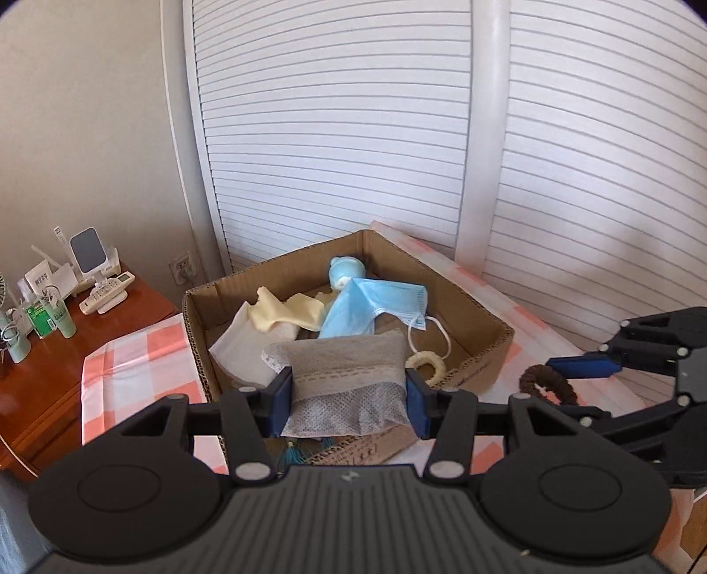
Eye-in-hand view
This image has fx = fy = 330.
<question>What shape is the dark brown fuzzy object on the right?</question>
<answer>It is shaped like a ring.</answer>
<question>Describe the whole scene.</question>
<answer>An open brown box holding a light blue face mask, pale cloths and other small items sits on a pink and white checked cloth, with a gripper holding a grey fabric item in front. Another black robotic arm reaches in from the right, and a wooden surface on the left holds bottles and small devices. White slatted blinds and a plain grey wall are behind.</answer>
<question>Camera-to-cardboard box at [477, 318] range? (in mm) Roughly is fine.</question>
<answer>305 mm.</answer>
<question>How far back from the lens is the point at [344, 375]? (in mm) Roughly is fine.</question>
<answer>138 mm.</answer>
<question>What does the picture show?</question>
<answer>Black robot grippers with blue tips are at work around an open cardboard box of soft items on a checked cloth.</answer>
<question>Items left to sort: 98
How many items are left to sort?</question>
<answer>There are 98 items left to sort.</answer>
